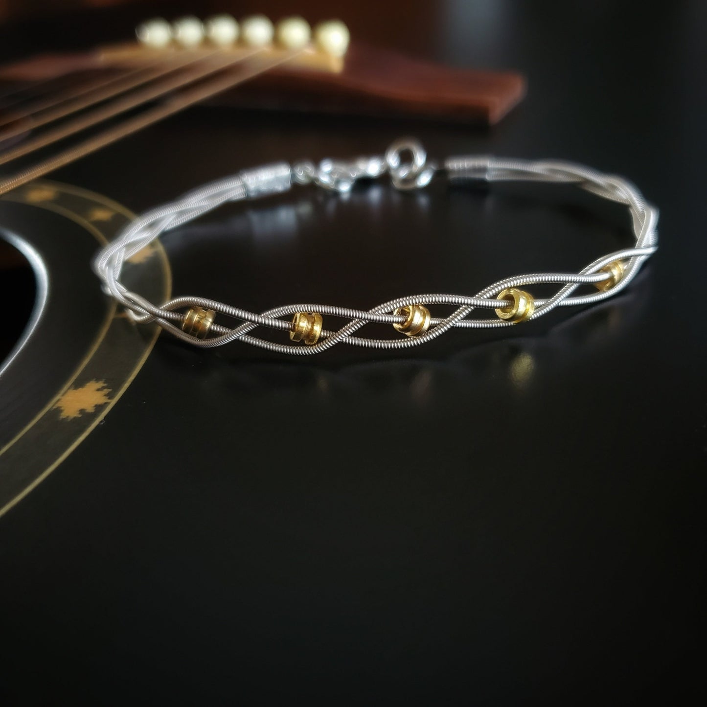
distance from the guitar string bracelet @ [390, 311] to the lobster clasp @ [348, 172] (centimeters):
4.1
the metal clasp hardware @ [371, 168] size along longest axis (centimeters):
2.1
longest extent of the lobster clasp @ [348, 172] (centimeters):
1.1
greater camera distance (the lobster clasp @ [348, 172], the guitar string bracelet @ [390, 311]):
lobster clasp
